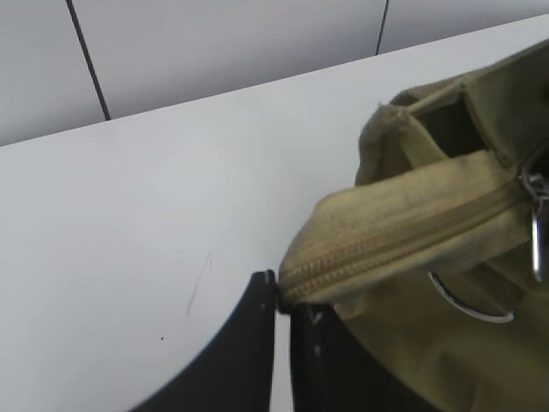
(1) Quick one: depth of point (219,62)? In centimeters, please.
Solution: 49.4 centimeters
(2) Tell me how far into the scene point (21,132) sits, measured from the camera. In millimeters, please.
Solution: 443 millimeters
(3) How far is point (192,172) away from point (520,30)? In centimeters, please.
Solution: 51.6 centimeters
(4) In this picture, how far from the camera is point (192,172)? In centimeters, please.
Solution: 40.5 centimeters
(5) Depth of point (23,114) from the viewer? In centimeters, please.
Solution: 43.1 centimeters
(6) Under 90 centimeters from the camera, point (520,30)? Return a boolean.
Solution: true
